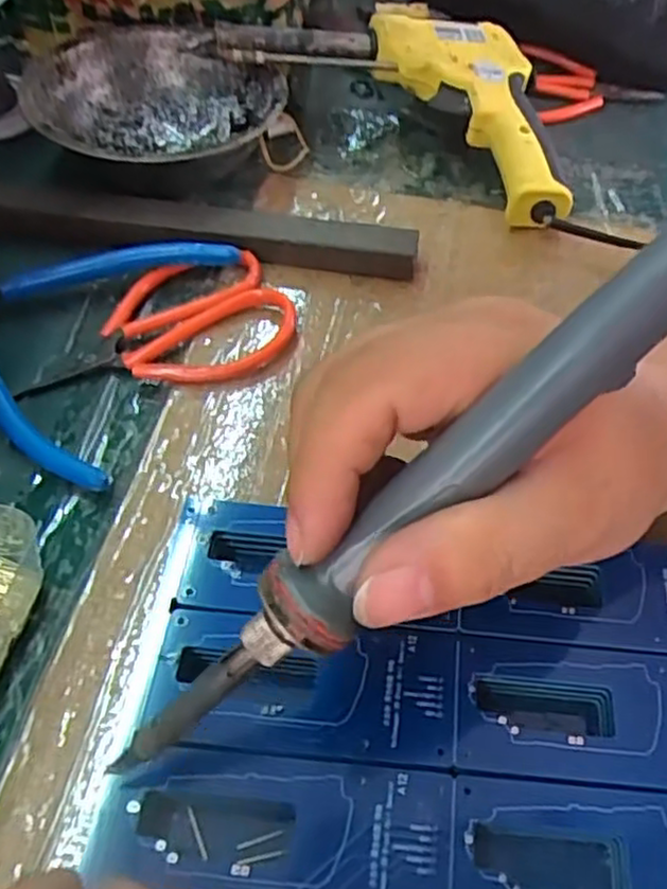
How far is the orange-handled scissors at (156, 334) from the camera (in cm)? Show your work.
Opposite edges: (17, 392), (296, 335)
Actual size across the view ≈ 12.4 cm
Apparent size = √((296 - 17)² + (392 - 335)²) = 285 px
Focal length ≈ 740 px
Depth = focal length × actual size / apparent size = 740 × 12.4 / 285 = 32.2 cm
